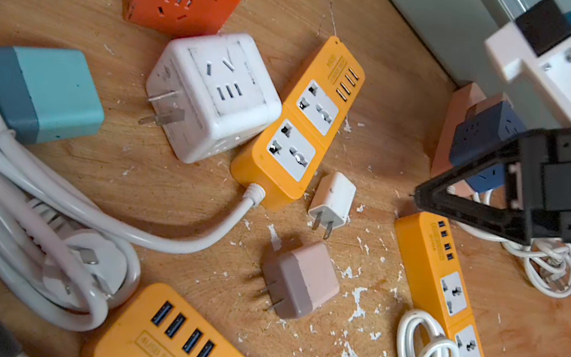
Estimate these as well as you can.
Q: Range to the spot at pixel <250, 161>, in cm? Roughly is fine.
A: Approx. 27cm
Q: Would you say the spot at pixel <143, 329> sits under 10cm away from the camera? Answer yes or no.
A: No
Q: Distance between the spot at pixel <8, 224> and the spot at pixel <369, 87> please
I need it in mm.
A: Approx. 331mm
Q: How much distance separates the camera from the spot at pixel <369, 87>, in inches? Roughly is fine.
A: Approx. 16in
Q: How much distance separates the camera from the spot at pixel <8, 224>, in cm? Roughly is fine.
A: Approx. 18cm
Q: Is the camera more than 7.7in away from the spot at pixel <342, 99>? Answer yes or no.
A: Yes
